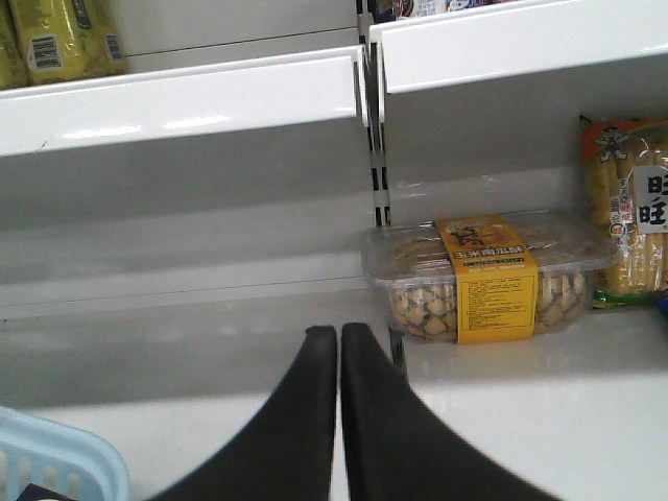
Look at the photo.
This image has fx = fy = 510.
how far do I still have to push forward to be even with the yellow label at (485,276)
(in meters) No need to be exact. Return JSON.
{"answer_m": 0.32}

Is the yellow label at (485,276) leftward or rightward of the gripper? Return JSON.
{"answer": "right"}

